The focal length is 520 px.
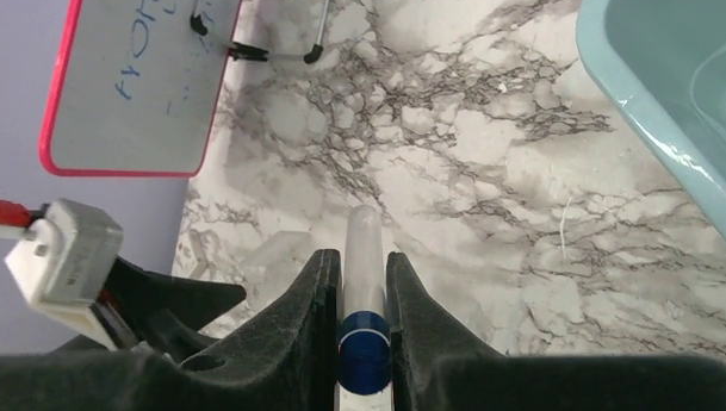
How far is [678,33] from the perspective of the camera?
0.736ft

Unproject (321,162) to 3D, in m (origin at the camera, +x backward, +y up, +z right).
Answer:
(-0.529, 0.044, -0.042)

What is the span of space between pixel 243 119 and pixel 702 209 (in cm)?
55.0

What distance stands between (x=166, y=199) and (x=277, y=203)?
0.27 meters

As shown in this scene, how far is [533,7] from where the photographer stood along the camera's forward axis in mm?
376

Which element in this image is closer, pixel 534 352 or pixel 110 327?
pixel 110 327

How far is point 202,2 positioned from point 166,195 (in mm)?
333

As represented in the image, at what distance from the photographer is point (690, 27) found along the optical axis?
0.740 feet

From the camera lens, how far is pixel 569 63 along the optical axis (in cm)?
35.3

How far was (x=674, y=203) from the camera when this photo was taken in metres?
0.30

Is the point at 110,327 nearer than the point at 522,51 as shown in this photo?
Yes

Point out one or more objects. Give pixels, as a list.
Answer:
- blue-capped tube (363, 236)

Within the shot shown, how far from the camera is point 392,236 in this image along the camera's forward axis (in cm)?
45.2

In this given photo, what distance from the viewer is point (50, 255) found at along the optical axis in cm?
24.1

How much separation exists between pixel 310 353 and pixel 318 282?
33 mm

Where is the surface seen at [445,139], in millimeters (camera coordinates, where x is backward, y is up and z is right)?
(-421, 54, 68)

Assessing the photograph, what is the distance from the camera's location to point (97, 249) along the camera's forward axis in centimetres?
25.6

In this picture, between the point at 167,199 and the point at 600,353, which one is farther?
the point at 167,199
